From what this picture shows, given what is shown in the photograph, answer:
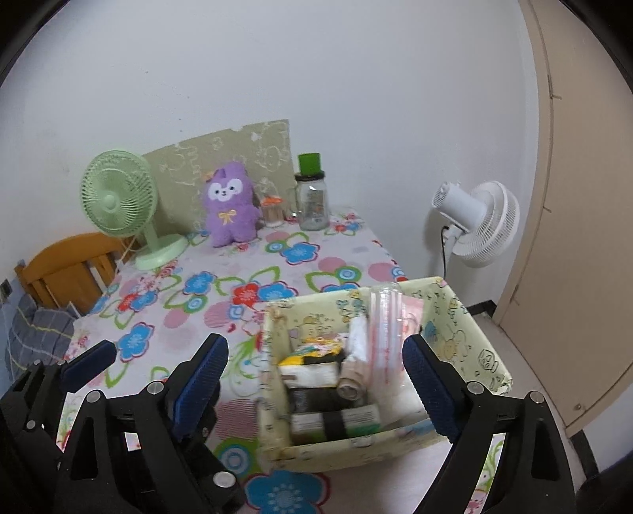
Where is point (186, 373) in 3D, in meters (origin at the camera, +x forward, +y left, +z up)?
(0.077, 0.048, -0.038)

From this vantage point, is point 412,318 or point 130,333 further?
point 130,333

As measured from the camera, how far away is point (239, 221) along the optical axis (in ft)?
1.864

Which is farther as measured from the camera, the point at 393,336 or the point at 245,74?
the point at 245,74

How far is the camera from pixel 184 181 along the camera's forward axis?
610mm

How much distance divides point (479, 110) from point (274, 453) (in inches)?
40.57

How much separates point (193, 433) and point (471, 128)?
994mm

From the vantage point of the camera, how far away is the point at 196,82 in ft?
1.500

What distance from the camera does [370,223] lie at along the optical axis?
781mm

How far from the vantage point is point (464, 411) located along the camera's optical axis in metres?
0.060

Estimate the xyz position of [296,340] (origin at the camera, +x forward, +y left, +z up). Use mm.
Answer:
(269, 21, -79)

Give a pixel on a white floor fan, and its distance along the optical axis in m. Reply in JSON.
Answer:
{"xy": [477, 222], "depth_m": 0.597}

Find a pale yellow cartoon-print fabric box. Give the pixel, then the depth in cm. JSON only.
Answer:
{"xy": [467, 320], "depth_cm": 19.7}

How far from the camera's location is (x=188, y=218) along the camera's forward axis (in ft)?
2.209

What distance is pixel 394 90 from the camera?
0.546 m

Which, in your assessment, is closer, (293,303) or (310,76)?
(293,303)

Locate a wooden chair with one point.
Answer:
(67,269)

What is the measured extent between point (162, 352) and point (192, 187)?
501 millimetres

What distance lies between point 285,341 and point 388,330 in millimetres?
111

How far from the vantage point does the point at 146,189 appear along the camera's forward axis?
16.58 inches
